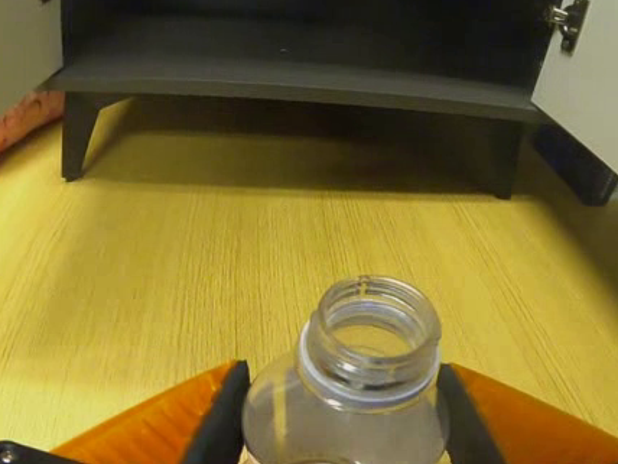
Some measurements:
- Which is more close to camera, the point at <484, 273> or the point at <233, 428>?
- The point at <233, 428>
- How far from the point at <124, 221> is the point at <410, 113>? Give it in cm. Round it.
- About 39 cm
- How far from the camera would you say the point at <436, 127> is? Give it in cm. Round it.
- About 55 cm
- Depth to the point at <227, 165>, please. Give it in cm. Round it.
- About 45 cm
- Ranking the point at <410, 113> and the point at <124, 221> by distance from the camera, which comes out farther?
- The point at <410, 113>
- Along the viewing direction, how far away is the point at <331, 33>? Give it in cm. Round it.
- About 47 cm
